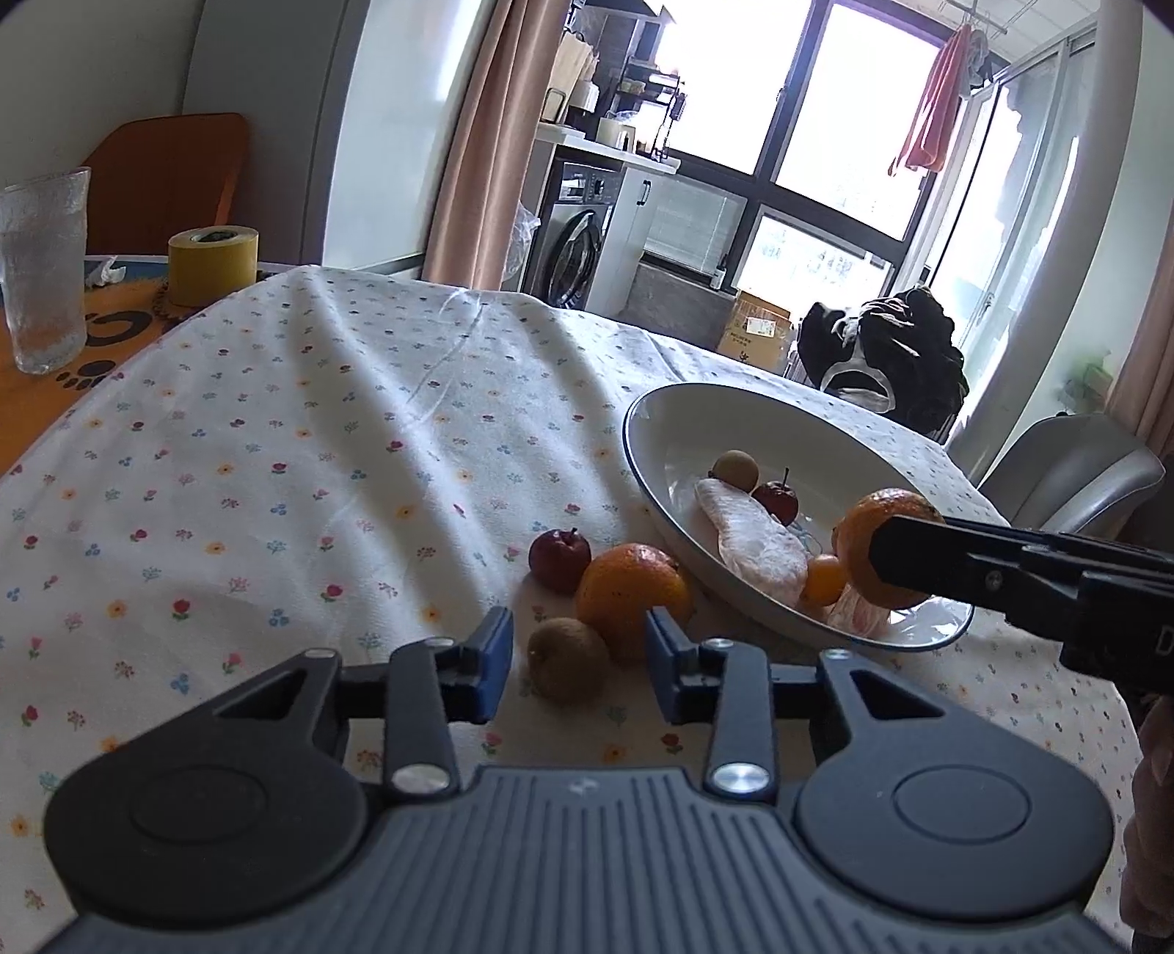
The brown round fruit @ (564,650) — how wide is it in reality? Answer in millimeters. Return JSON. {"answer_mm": 25}
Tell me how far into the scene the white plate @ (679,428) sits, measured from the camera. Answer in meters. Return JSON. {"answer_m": 0.295}
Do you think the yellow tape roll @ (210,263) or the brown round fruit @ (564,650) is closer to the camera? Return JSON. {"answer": "brown round fruit"}
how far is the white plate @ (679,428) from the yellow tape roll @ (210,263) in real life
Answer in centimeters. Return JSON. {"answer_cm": 36.3}
